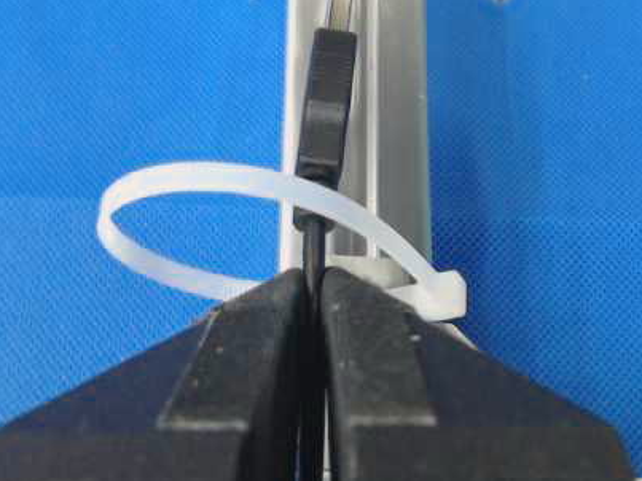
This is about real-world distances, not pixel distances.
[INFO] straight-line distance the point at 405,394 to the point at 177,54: 0.17 meters
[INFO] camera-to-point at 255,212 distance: 0.23 meters
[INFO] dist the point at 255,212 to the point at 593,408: 0.08 meters
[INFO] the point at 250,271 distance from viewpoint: 0.23 meters
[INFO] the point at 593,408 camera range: 0.21 meters
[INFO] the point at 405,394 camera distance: 0.09 meters
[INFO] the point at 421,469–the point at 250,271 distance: 0.15 meters
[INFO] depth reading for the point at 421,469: 0.08 meters
